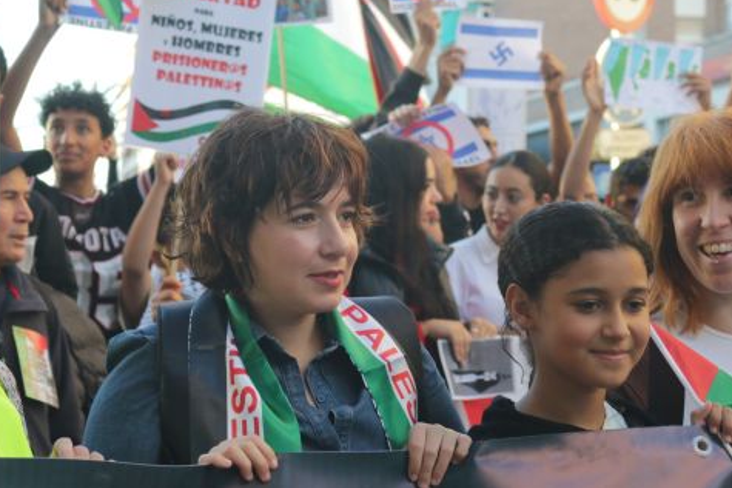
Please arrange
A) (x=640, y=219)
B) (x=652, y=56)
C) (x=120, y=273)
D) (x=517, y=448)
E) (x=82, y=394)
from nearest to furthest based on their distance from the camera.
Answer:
(x=517, y=448), (x=640, y=219), (x=82, y=394), (x=120, y=273), (x=652, y=56)

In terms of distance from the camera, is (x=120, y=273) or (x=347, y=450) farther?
(x=120, y=273)

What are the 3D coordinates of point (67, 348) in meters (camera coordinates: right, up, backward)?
(-0.93, -0.32, -5.11)

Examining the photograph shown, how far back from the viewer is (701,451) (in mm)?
3032

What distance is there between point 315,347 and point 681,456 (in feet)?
2.42

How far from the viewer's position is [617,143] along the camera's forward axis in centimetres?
2438

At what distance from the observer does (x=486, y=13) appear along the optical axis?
10.1m

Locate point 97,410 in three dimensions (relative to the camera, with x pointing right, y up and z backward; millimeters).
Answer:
(-502, -311, -3086)

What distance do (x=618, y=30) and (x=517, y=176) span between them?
27.0 ft

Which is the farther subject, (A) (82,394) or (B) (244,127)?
(A) (82,394)

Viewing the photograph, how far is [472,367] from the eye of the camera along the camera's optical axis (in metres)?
5.37

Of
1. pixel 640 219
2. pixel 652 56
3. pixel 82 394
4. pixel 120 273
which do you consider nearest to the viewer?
pixel 640 219

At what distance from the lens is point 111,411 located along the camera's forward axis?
3.03 meters

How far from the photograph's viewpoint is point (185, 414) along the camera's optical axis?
3008 mm

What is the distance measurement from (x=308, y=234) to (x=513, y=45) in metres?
6.30

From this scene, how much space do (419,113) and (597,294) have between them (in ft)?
15.7

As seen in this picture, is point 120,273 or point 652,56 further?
point 652,56

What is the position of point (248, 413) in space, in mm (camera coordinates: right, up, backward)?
(-214, -309, -3013)

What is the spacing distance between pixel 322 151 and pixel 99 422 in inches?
26.5

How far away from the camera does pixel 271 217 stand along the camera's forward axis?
10.5 feet

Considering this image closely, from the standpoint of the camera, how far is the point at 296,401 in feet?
10.3

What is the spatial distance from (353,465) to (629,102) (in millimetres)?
7089

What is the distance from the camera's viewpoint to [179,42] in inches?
263
